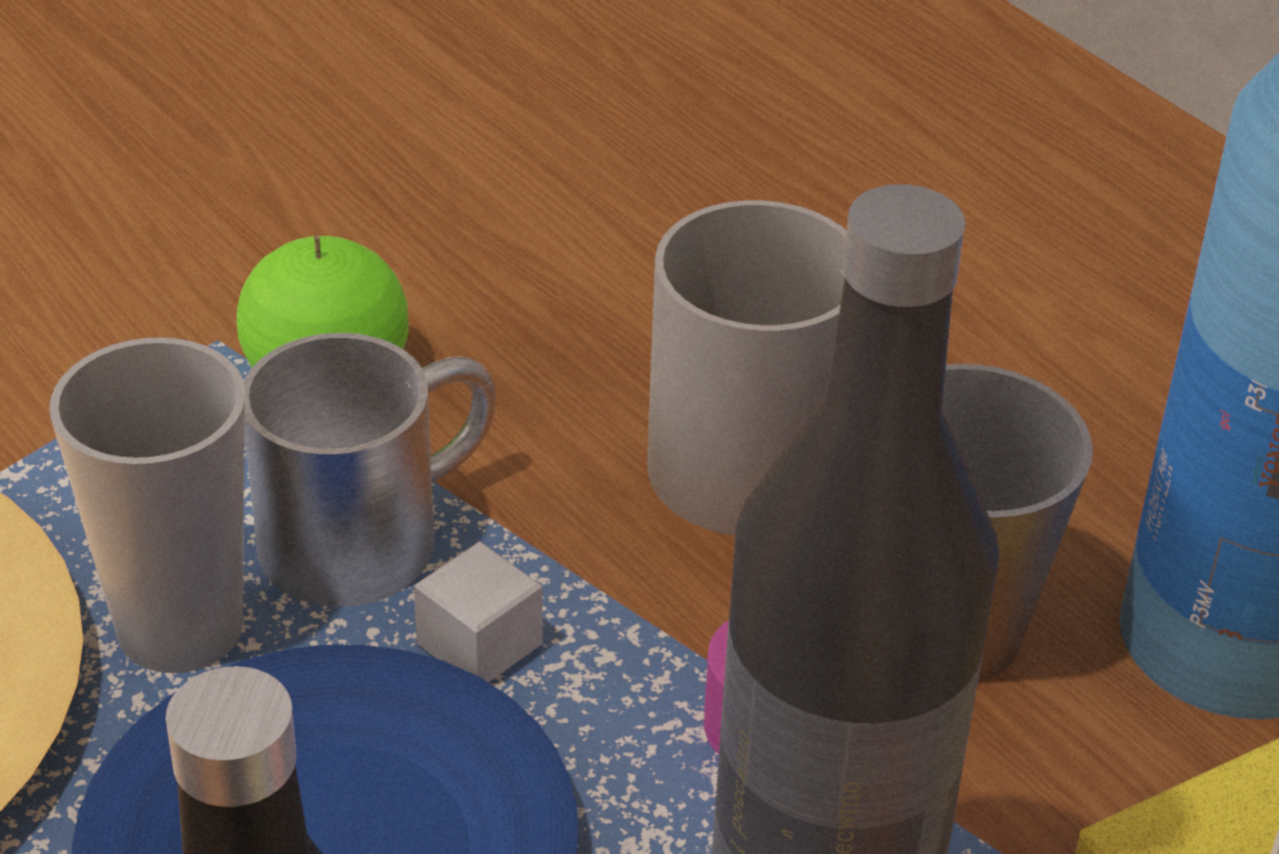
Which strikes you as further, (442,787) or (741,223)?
(741,223)

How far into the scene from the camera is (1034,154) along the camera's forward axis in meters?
1.174

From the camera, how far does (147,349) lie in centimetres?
87.2

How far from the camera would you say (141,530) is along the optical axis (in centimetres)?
84.8

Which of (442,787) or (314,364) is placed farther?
(314,364)

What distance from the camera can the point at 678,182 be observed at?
1.149m

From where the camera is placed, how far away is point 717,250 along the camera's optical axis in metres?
0.969

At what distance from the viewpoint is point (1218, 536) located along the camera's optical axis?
2.805 ft

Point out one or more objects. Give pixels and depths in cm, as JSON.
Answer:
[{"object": "block", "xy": [479, 613], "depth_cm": 88.7}]

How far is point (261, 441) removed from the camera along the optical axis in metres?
0.892

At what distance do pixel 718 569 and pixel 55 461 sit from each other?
0.275 m

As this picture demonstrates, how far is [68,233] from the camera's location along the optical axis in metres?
1.107

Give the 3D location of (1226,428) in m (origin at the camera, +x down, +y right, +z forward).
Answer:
(0.001, 0.200, 0.828)

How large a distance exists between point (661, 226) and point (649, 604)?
0.799 ft

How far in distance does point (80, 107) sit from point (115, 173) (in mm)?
60

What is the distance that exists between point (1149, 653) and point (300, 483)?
1.059 ft

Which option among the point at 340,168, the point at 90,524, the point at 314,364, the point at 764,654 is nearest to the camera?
the point at 764,654

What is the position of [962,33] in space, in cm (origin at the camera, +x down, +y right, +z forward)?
(-20.3, 16.7, 125.4)
